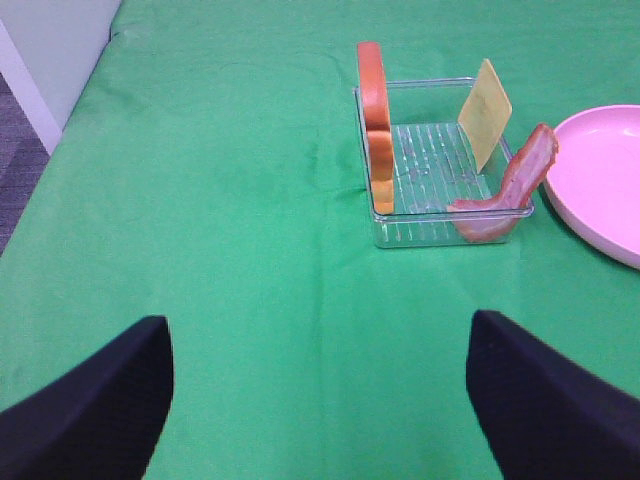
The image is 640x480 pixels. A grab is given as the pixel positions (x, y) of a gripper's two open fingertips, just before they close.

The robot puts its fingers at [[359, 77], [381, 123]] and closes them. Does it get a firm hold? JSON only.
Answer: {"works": false, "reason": "too_narrow"}

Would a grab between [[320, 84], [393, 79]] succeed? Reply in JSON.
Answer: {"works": false, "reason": "off_balance"}

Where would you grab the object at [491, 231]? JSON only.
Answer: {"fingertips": [[455, 146], [561, 165]]}

